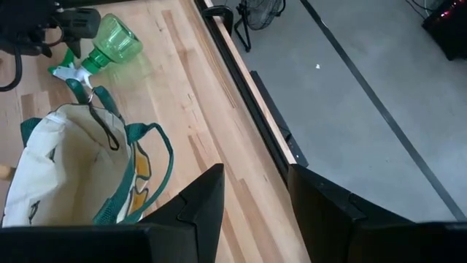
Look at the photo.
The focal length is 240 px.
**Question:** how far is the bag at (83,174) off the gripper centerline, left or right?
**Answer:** 26.6 centimeters left

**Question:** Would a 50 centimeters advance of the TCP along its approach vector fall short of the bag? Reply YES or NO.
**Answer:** NO

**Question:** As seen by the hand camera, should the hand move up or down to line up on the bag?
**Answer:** down

